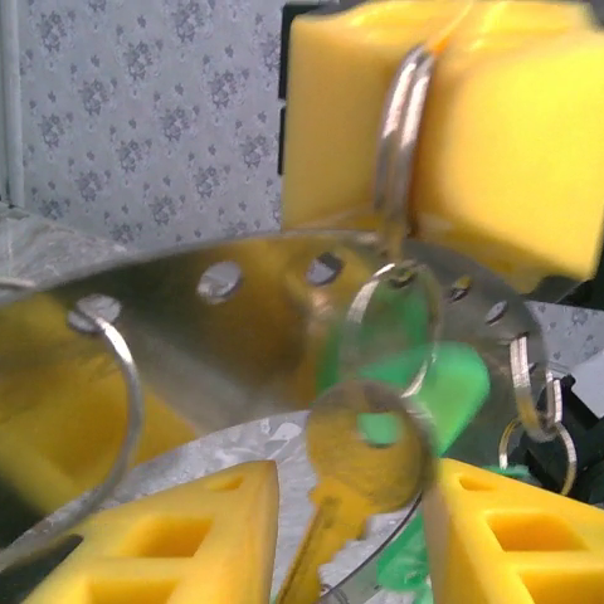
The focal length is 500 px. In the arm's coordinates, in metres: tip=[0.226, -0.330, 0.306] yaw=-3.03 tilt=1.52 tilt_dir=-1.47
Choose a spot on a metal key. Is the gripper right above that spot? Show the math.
Metal key: at (361, 459)
Where the gripper would land: (349, 488)
Offset right in the picture ≈ -0.002 m
Offset up in the picture ≈ -0.007 m (measured parallel to the ground, though from here the point appears above the landing spot)
Picture right, in the arm's axes = (cos(yaw), sin(yaw)) = (cos(-3.03), sin(-3.03)) = (-0.994, -0.111)
Picture up, in the arm's axes = (-sin(yaw), cos(yaw)) = (0.111, -0.994)
Move = offset right × picture right + offset up × picture up = -0.002 × (-0.994, -0.111) + (-0.007) × (0.111, -0.994) = (0.001, 0.007) m
New position = tip + move = (0.226, -0.330) + (0.001, 0.007) = (0.227, -0.323) m
Length of the move = √(0.001² + 0.007²) = 0.007 m
Lined up (within 0.02 m)? 0.007 < 0.02, so yes
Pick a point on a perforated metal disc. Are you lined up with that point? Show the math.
Perforated metal disc: at (185, 315)
Where the gripper would land: (349, 488)
Offset right in the picture ≈ -0.031 m
Offset up in the picture ≈ -0.012 m (measured parallel to the ground, though from here the point appears above the landing spot)
Picture right, in the arm's axes = (cos(yaw), sin(yaw)) = (cos(-3.03), sin(-3.03)) = (-0.994, -0.111)
Picture up, in the arm's axes = (-sin(yaw), cos(yaw)) = (0.111, -0.994)
Move = offset right × picture right + offset up × picture up = -0.031 × (-0.994, -0.111) + (-0.012) × (0.111, -0.994) = (0.029, 0.015) m
New position = tip + move = (0.226, -0.330) + (0.029, 0.015) = (0.255, -0.315) m
Length of the move = √(0.029² + 0.015²) = 0.033 m
Lined up (within 0.02 m)? 0.033 ≥ 0.02, so no
